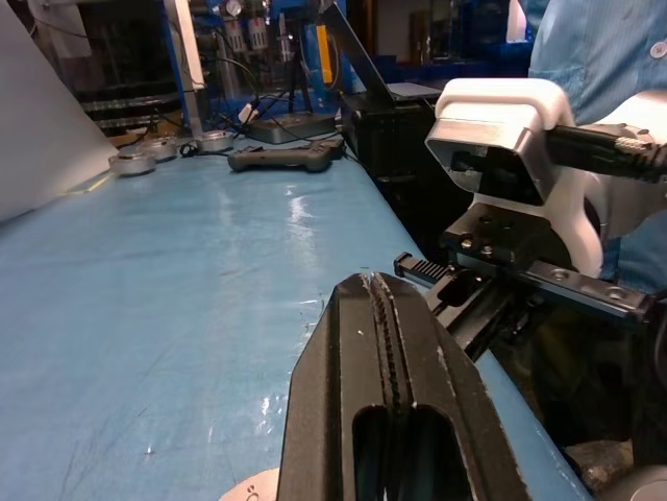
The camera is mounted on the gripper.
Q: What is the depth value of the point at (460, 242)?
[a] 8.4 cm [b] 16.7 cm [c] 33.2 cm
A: b
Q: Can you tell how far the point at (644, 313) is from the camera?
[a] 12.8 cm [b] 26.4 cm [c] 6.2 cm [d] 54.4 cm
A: a
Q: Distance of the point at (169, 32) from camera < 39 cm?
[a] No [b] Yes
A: a
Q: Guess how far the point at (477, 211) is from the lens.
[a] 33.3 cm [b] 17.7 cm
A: b
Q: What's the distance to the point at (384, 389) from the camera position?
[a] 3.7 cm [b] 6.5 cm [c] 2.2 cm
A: b
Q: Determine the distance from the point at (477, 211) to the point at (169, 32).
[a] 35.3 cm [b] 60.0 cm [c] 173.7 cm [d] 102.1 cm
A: d
